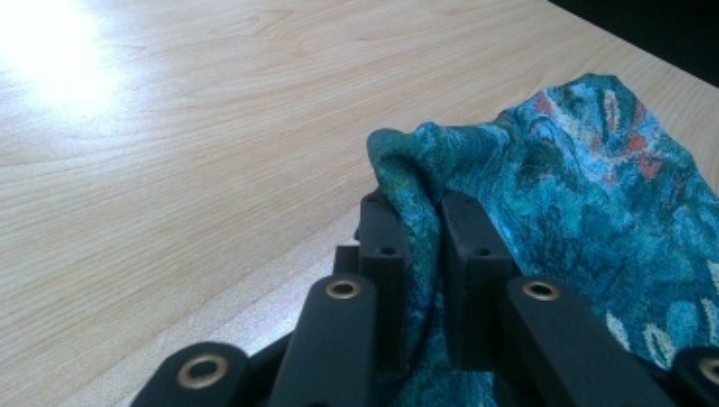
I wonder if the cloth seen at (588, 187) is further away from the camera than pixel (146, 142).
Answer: No
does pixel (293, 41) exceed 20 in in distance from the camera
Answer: No
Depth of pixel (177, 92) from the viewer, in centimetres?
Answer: The camera is 21.0 cm from pixel (177, 92).
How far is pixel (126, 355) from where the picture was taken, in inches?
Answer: I'd say 5.0 in.
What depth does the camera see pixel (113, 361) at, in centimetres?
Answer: Close to 12.6 cm.
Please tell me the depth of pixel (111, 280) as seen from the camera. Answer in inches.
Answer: Pixel (111, 280) sits about 5.6 in away.
